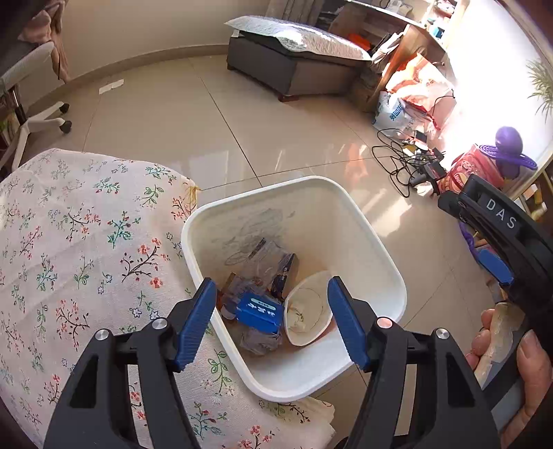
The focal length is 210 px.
I'm checking: the shiny tiled floor at (194, 114) further than 290 mm from the camera?
A) Yes
B) No
Answer:
A
Depth to the white paper bowl at (307, 311), please.
A) 181 mm
B) 86 mm
C) 378 mm
Answer:
C
Between the gray bench at (293, 66) and the white trash bin at (380, 249), which is further from where the shot was taken?
A) the gray bench
B) the white trash bin
Answer:
A
What's the depth to point (200, 165)?
A) 1227 mm
B) 592 mm
Answer:
B
Distance of point (197, 364) from the lens?
A) 64 mm
B) 29 mm
C) 138 mm
Answer:
C
Give me the depth of point (293, 333).
A) 158 mm
B) 320 mm
Answer:
B
depth from camera for point (177, 69)
A) 1428 mm
B) 940 mm
C) 407 mm
D) 618 mm
Answer:
B
